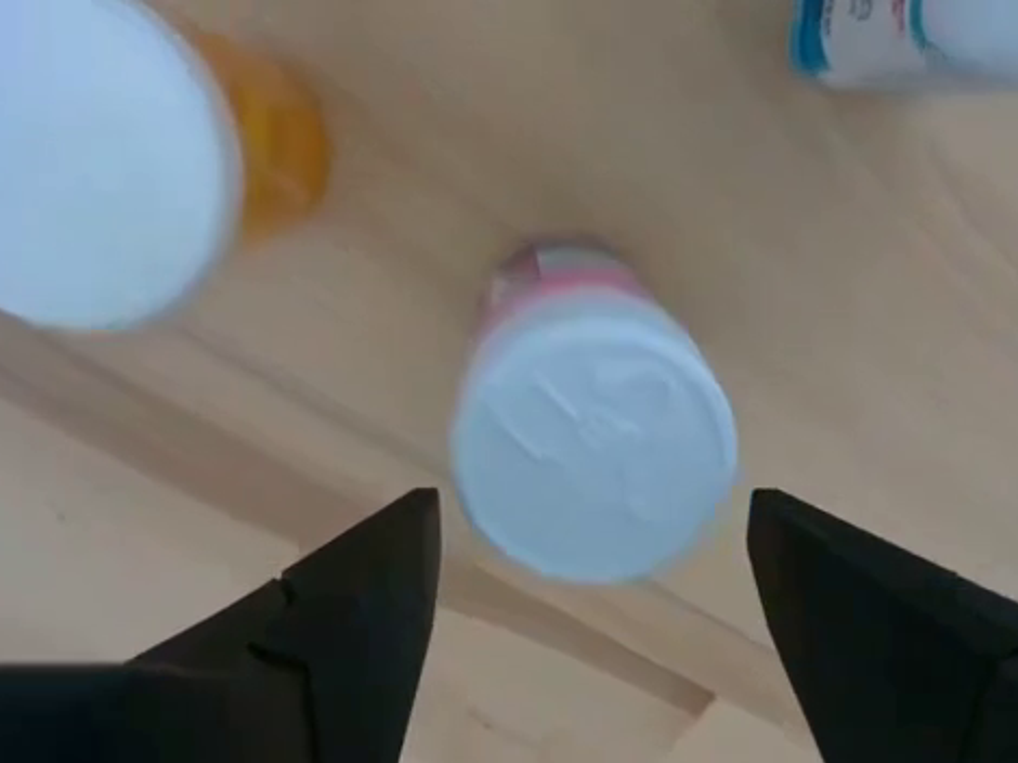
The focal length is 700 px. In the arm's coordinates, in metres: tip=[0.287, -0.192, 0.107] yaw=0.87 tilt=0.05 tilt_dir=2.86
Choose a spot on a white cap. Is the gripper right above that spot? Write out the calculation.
White cap: at (592, 469)
Going straight down, the gripper lands at: (602, 514)
Offset right in the picture ≈ -0.002 m
Offset up in the picture ≈ 0.014 m
Picture right, in the arm's axes = (cos(yaw), sin(yaw)) = (cos(0.87), sin(0.87)) = (0.645, 0.764)
Picture up, in the arm's axes = (-sin(yaw), cos(yaw)) = (-0.764, 0.645)
Move = offset right * picture right + offset up * picture up = -0.002 * (0.645, 0.764) + 0.014 * (-0.764, 0.645) = (-0.012, 0.008) m
Goal = tip + move = (0.287, -0.192) + (-0.012, 0.008) = (0.275, -0.184) m
Length of the move = sqrt((-0.012)^2 + 0.008^2) = 0.014 m
Lined up (within 0.02 m)? 0.014 < 0.02, so yes
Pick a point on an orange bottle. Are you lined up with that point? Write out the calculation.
Orange bottle: at (87, 150)
Going straight down, the gripper lands at: (602, 514)
Offset right in the picture ≈ -0.068 m
Offset up in the picture ≈ 0.054 m
Picture right, in the arm's axes = (cos(yaw), sin(yaw)) = (cos(0.87), sin(0.87)) = (0.645, 0.764)
Picture up, in the arm's axes = (-sin(yaw), cos(yaw)) = (-0.764, 0.645)
Move = offset right * picture right + offset up * picture up = -0.068 * (0.645, 0.764) + 0.054 * (-0.764, 0.645) = (-0.085, -0.017) m
Goal = tip + move = (0.287, -0.192) + (-0.085, -0.017) = (0.202, -0.209) m
Length of the move = sqrt((-0.085)^2 + (-0.017)^2) = 0.087 m
Lined up (within 0.02 m)? 0.087 >= 0.02, so no
